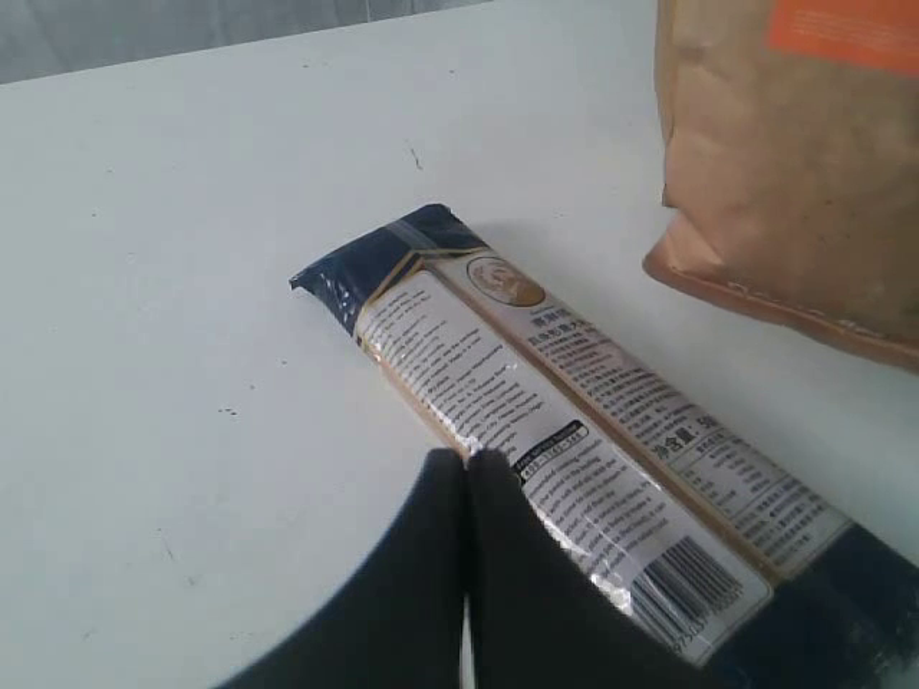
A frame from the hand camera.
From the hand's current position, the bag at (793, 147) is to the right.
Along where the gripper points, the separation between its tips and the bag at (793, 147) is 0.15 metres.
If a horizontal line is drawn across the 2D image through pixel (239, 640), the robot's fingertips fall above it.
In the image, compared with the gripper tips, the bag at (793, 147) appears higher.
